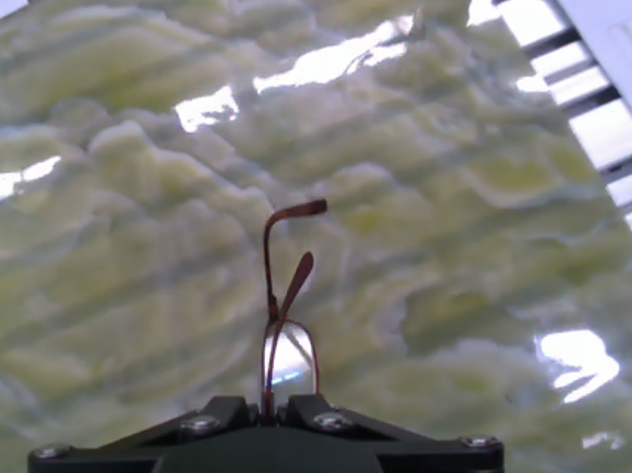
* **pixel (x=475, y=121) depth value:** 36 centimetres
* **measured distance pixel (x=520, y=15) to pixel (x=123, y=283):** 26 centimetres
* **line length pixel (x=475, y=121) to pixel (x=335, y=192):** 8 centimetres
* **distance pixel (x=398, y=31) to pixel (x=617, y=277):** 17 centimetres
* **pixel (x=398, y=31) distance from viewpoint:** 38 centimetres
* **pixel (x=520, y=15) z-depth:** 38 centimetres
* **camera range to pixel (x=335, y=192):** 35 centimetres
* **pixel (x=617, y=277) z distance from camera:** 33 centimetres
